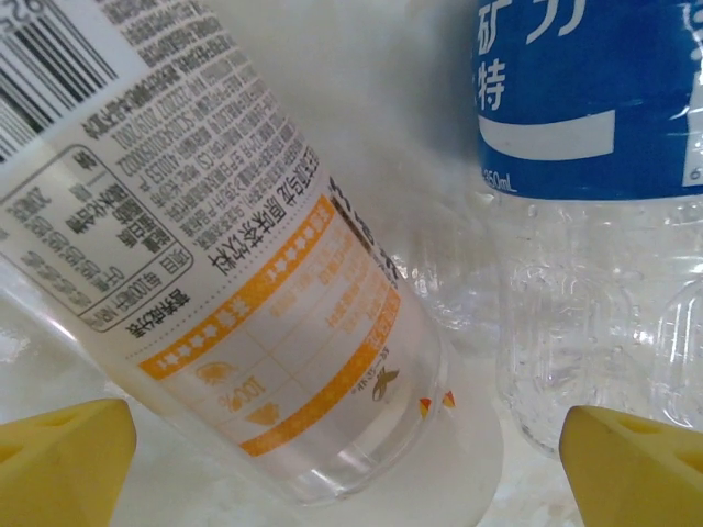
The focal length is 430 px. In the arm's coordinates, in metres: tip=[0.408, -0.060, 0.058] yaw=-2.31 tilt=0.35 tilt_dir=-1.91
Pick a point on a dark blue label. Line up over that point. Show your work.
Dark blue label: pixel (589, 88)
Spot straight below the gripper: (347, 424)
Offset right in the picture ≈ 0.041 m
Offset up in the picture ≈ 0.069 m
Picture right, in the arm's axes = (cos(yaw), sin(yaw)) = (cos(-2.31), sin(-2.31)) = (-0.674, -0.739)
Picture up, in the arm's axes = (-sin(yaw), cos(yaw)) = (0.739, -0.674)
Move = offset right × picture right + offset up × picture up = 0.041 × (-0.674, -0.739) + 0.069 × (0.739, -0.674) = (0.023, -0.077) m
Goal = tip + move = (0.408, -0.060) + (0.023, -0.077) = (0.431, -0.137) m
Length of the move = √(0.023² + (-0.077)²) = 0.080 m
Lined up already (within 0.02 m)? 0.080 ≥ 0.02, so no
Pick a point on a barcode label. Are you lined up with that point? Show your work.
Barcode label: pixel (52, 66)
Spot straight below the gripper: (347, 424)
Offset right in the picture ≈ -0.041 m
Offset up in the picture ≈ 0.068 m
Picture right, in the arm's axes = (cos(yaw), sin(yaw)) = (cos(-2.31), sin(-2.31)) = (-0.674, -0.739)
Picture up, in the arm's axes = (-sin(yaw), cos(yaw)) = (0.739, -0.674)
Move = offset right × picture right + offset up × picture up = -0.041 × (-0.674, -0.739) + 0.068 × (0.739, -0.674) = (0.078, -0.016) m
Goal = tip + move = (0.408, -0.060) + (0.078, -0.016) = (0.486, -0.076) m
Length of the move = √(0.078² + (-0.016)²) = 0.080 m
Lined up (within 0.02 m)? 0.080 ≥ 0.02, so no
